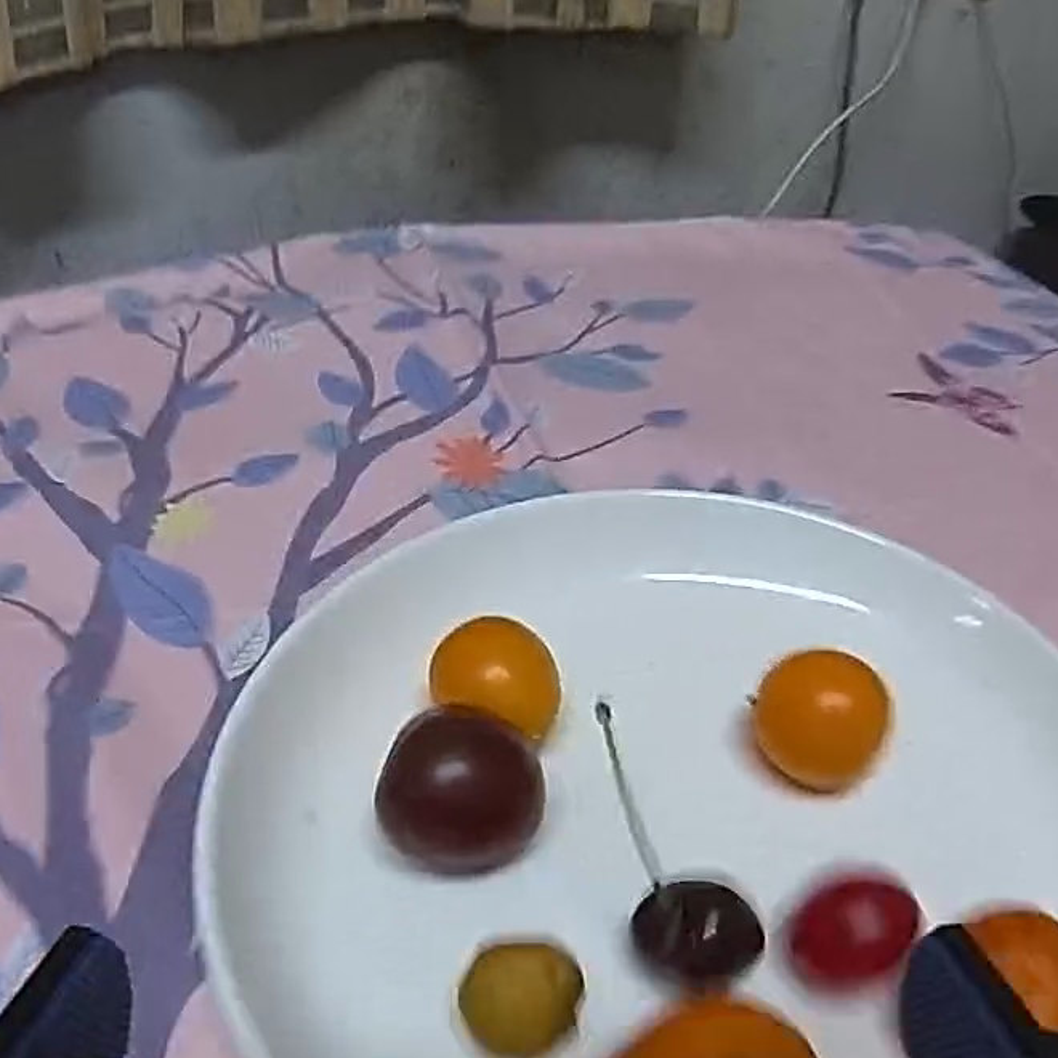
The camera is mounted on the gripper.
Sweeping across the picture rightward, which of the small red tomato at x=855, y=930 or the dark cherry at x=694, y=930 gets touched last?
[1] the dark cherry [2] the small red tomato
2

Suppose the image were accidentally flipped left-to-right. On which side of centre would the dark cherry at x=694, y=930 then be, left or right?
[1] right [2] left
2

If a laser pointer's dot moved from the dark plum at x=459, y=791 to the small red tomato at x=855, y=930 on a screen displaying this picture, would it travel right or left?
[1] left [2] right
2

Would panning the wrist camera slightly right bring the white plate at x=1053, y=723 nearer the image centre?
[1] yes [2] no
1

